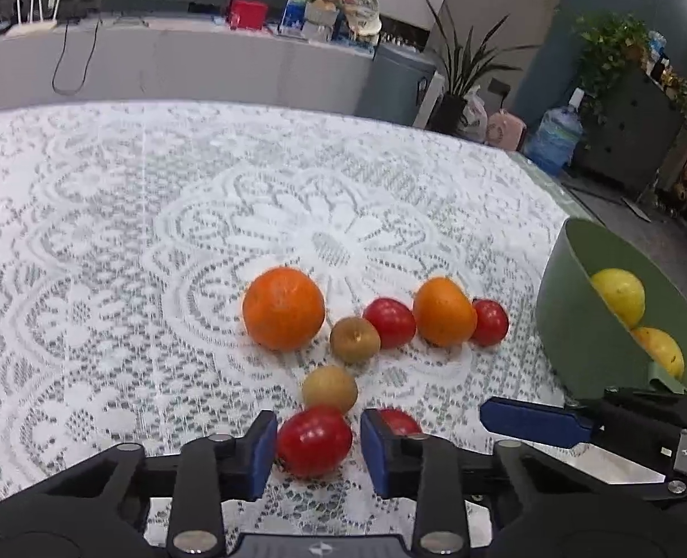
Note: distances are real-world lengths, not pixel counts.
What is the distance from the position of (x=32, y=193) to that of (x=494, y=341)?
14.50 inches

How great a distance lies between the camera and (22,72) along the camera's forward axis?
108.0cm

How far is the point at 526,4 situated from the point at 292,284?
2526 millimetres

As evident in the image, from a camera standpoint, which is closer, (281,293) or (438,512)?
(438,512)

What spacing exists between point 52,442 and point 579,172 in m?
3.114

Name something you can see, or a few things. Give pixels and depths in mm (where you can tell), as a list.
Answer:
- white lace tablecloth (93,237)
- red tomato (314,442): 163 mm

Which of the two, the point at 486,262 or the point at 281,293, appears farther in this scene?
the point at 486,262

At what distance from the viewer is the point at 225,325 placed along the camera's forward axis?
229 mm

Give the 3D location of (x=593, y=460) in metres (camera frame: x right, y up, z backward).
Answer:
(0.179, -0.122, -0.237)

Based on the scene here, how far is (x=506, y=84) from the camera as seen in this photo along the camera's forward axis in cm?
224.8

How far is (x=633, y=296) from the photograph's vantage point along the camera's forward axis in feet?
1.006

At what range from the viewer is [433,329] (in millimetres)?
255

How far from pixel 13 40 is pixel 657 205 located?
15.920 feet

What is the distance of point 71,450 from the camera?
0.480 feet

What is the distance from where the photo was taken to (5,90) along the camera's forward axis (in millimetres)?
1087

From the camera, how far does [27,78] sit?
1105 mm

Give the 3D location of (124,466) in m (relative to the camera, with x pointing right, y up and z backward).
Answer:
(-0.049, -0.042, -0.079)

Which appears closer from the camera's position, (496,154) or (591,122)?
(496,154)
